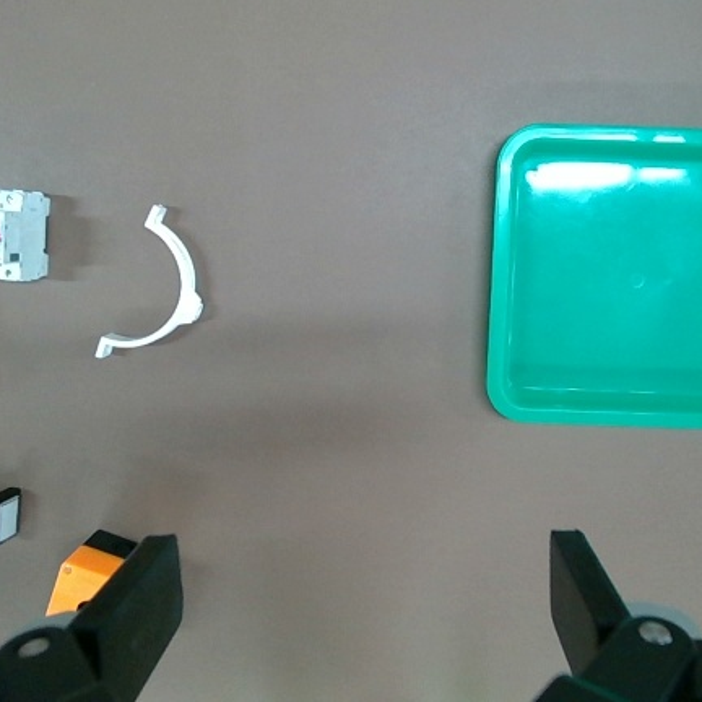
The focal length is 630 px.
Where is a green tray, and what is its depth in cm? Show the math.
Position in the image: (584, 176)
Edge pixels: (679, 424), (690, 130)
Apparent span = √((690 − 679)² + (424 − 130)²) = 294 px
Real span ≈ 26.2 cm
Distance = focal length × real span / apparent span = 630 × 26.2 / 294 = 56.1 cm
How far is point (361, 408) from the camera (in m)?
0.606
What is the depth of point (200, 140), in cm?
57.3
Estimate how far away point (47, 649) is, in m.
0.103
